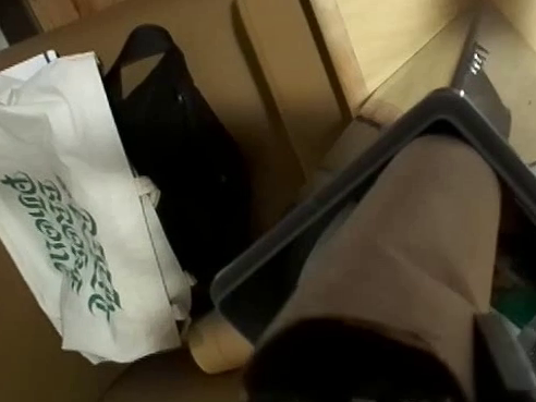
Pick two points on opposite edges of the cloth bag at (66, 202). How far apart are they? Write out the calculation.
Actual span ≈ 39.8 cm
Edge pixels: (8, 76), (139, 358)
Span in the image = √((139 - 8)² + (358 - 76)²) = 311 px
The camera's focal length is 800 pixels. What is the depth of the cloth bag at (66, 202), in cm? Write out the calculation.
Depth = focal length · actual span / span in the image = 800 · 39.8 / 311 = 102.4 cm
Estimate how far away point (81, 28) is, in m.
1.03
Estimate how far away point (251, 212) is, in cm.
103.9
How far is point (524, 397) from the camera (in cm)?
13.3
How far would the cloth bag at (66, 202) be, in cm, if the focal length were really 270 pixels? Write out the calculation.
Depth = focal length · actual span / span in the image = 270 · 39.8 / 311 = 34.6 cm
